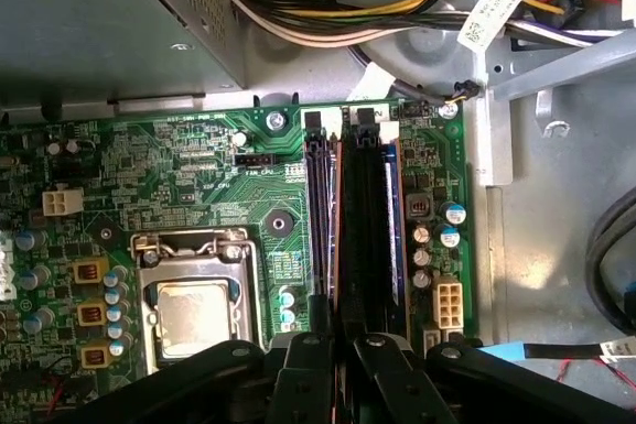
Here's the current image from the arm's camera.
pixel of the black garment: Black garment not visible.
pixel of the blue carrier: Can't see any blue carrier.
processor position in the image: x=192, y=319
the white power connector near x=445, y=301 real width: 1.2 centimetres.
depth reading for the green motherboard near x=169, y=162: 18.6 centimetres.
